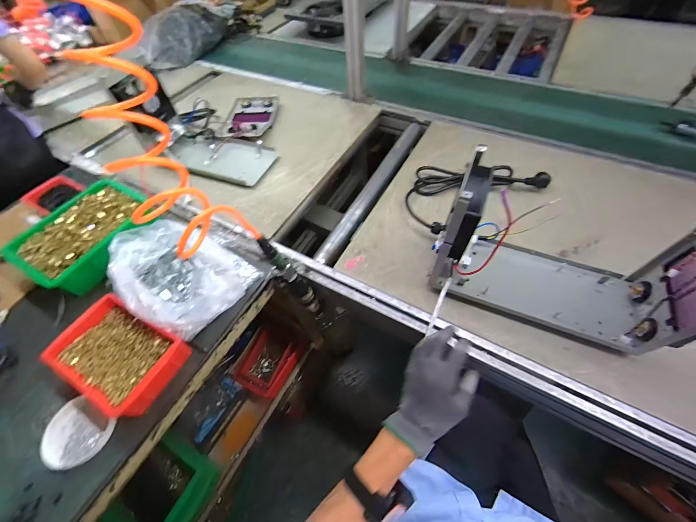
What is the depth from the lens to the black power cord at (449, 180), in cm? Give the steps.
Edges: (422, 225), (546, 172)
True span parallel to the image plane ≈ 33.4 cm
Span in the image = √((546 - 422)² + (225 - 172)²) = 135 px
Focal length ≈ 290 px
Depth = focal length · true span / span in the image = 290 · 33.4 / 135 = 71.7 cm
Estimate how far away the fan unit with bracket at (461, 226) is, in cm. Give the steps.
Edges: (479, 144), (440, 289)
True span parallel to the image plane ≈ 26.1 cm
Span in the image = √((479 - 440)² + (289 - 144)²) = 150 px
Depth = focal length · true span / span in the image = 290 · 26.1 / 150 = 50.5 cm
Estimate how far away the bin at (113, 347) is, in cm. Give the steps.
Edges: (75, 320), (161, 392)
True span parallel to the image plane ≈ 19.5 cm
Span in the image = √((161 - 75)² + (392 - 320)²) = 112 px
Depth = focal length · true span / span in the image = 290 · 19.5 / 112 = 50.5 cm
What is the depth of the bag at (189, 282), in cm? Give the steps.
Edges: (114, 237), (228, 309)
True span parallel to the image plane ≈ 26.3 cm
Span in the image = √((228 - 114)² + (309 - 237)²) = 135 px
Depth = focal length · true span / span in the image = 290 · 26.3 / 135 = 56.5 cm
